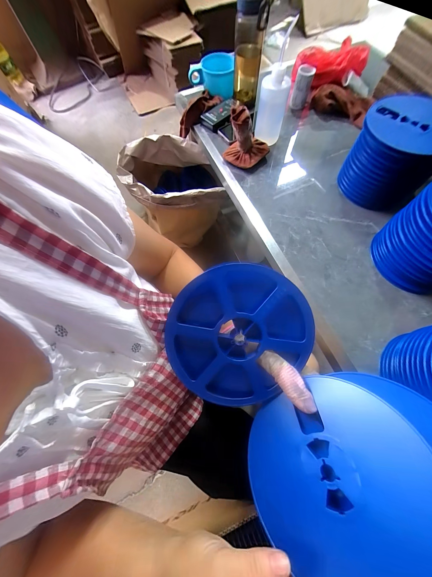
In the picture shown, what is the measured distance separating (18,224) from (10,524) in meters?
0.239

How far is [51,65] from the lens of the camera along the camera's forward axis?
158.0cm

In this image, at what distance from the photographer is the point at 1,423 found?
6.42 inches

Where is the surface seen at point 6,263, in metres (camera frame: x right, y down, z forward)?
(-0.144, -0.017, 0.142)

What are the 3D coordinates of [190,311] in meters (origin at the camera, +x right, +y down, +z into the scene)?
(-0.030, 0.027, 0.245)

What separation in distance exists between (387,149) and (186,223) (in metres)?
0.620

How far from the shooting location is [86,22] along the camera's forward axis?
1.511m

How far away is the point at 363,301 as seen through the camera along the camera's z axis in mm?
437

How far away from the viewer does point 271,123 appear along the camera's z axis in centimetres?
55.8

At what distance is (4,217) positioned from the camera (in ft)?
0.462

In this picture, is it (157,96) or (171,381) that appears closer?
(171,381)

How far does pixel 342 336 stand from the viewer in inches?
16.45

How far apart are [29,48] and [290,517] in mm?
2792

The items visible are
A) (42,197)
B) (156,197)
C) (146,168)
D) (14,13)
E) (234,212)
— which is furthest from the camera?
(14,13)

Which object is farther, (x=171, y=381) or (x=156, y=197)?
(x=156, y=197)

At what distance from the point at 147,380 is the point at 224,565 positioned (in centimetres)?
16.5

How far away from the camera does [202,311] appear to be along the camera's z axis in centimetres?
24.5

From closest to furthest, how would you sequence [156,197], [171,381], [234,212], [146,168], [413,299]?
[171,381] < [413,299] < [156,197] < [146,168] < [234,212]

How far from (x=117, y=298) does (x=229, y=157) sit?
0.554 m

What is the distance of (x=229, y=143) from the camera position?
622 mm

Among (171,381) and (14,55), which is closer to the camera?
(171,381)

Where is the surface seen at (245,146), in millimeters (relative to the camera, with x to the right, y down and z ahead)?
(80, -382, 560)

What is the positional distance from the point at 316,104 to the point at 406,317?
2.104 ft
